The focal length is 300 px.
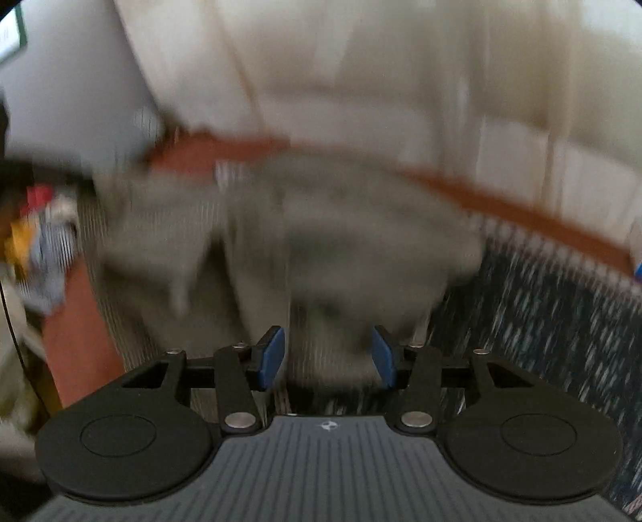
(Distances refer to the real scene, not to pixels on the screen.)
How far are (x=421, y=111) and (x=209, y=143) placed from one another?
57.6 cm

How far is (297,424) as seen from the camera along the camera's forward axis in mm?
55

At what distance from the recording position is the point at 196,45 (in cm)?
51.8

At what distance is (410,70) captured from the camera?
1.221 ft

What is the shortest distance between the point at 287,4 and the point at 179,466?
0.572 m

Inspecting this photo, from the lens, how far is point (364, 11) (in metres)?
0.326

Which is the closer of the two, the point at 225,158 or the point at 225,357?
the point at 225,357

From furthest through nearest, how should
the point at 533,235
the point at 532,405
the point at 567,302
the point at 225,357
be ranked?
the point at 533,235 → the point at 567,302 → the point at 225,357 → the point at 532,405

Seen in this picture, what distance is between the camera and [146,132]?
0.739 metres

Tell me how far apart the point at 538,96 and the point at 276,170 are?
40.5 centimetres

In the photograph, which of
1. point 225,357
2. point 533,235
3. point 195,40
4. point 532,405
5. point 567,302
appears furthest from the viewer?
point 195,40

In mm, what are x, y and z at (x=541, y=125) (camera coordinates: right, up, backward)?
(306, 191, -314)

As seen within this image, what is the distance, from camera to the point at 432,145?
0.451m

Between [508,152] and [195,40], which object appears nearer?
[508,152]

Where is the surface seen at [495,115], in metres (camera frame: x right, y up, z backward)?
(0.246, 0.210, -0.348)

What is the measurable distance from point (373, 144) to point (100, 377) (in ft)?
1.919

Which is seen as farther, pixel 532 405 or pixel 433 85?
pixel 433 85

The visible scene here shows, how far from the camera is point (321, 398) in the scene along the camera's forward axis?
0.244 meters

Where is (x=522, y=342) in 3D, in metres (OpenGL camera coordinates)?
(0.195, -0.082, -0.245)

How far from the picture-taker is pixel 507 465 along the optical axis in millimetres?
36

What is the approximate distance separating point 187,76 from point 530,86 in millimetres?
770

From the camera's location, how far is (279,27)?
412 millimetres

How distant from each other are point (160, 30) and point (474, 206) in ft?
2.733
